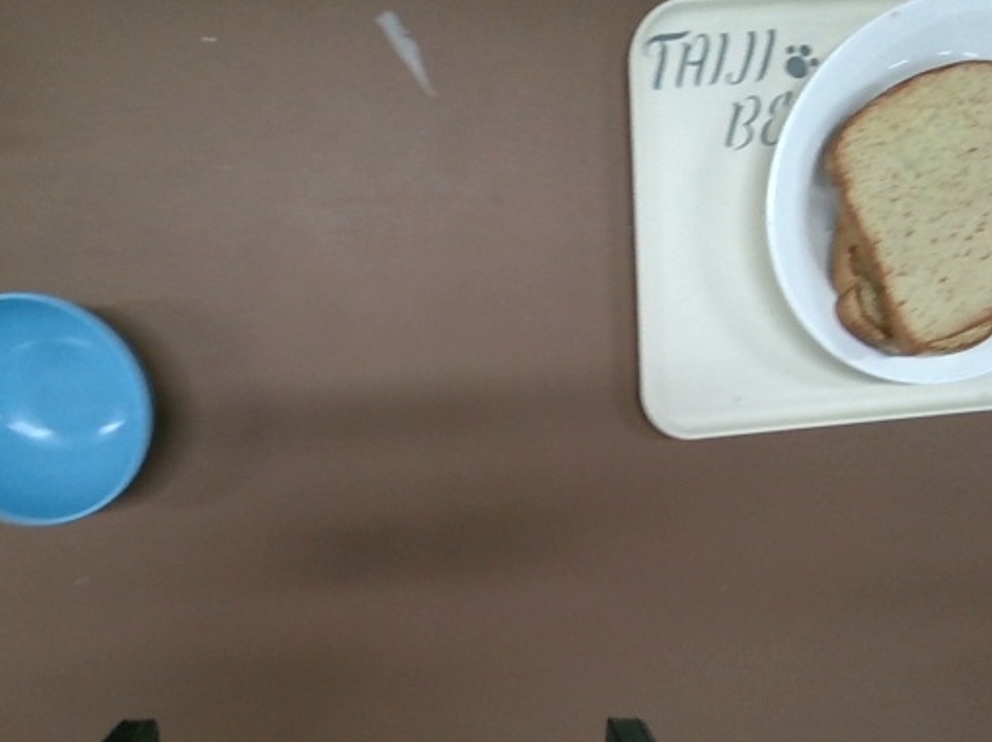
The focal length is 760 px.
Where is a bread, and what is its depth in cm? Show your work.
Location: (940, 168)
Endpoints: (922, 73), (983, 327)
Apparent span = sqrt((983 - 922)^2 + (327 - 73)^2) = 261 px
Real span ≈ 14.6 cm
Distance from the camera = focal length * real span / apparent span = 760 * 14.6 / 261 = 42.5 cm
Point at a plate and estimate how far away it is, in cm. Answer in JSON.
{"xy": [953, 24], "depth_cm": 42.9}
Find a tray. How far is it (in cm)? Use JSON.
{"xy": [731, 365], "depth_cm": 49.3}
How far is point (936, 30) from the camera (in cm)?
43.1
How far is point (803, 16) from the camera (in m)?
0.45
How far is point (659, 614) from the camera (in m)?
0.53
